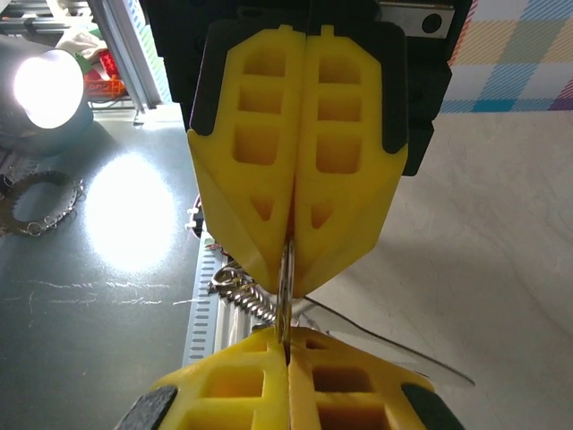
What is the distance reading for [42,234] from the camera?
590mm

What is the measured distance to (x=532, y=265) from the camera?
21.14 inches

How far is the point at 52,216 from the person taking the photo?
0.607m

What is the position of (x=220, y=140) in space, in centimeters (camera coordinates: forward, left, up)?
(7.8, 1.4, 1.7)

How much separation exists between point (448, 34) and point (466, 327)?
18.78 inches

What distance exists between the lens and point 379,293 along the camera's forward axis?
520 mm

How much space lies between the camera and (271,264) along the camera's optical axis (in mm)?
72

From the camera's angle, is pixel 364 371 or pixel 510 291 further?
pixel 510 291

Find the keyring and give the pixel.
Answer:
[285,300]

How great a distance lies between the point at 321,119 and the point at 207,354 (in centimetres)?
46.0

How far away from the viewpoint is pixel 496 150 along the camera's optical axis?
2.204 ft

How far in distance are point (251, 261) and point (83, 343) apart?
51.9 cm

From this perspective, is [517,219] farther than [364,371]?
Yes

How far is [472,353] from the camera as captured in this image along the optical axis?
468 millimetres

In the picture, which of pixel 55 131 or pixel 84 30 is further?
pixel 84 30

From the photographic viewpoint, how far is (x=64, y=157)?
0.690 m

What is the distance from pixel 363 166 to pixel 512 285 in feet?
1.845

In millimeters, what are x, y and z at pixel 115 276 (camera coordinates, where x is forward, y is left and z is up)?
(545, 259, -94)
